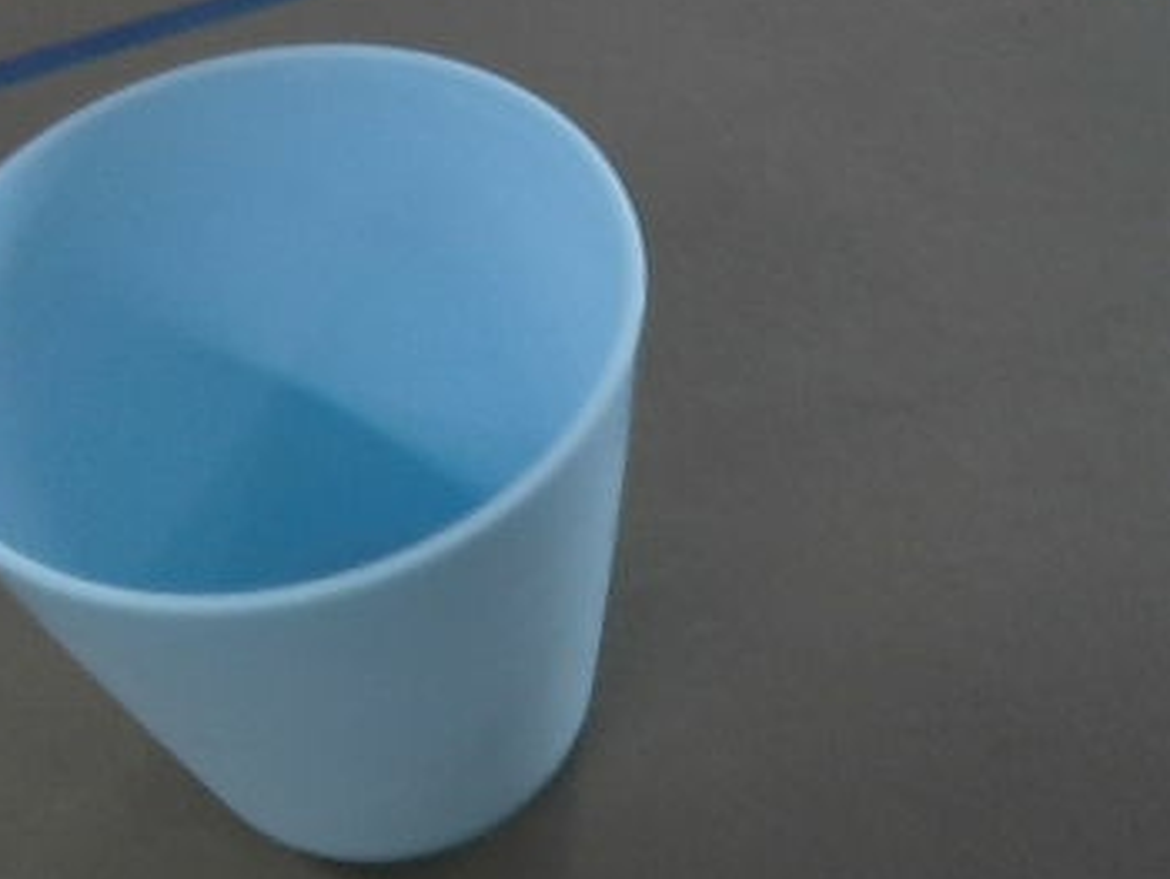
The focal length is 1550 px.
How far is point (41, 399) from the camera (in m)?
0.18
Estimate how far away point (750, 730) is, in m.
0.21
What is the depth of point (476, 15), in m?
0.32
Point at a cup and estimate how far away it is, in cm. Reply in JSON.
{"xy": [265, 355], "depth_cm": 20.3}
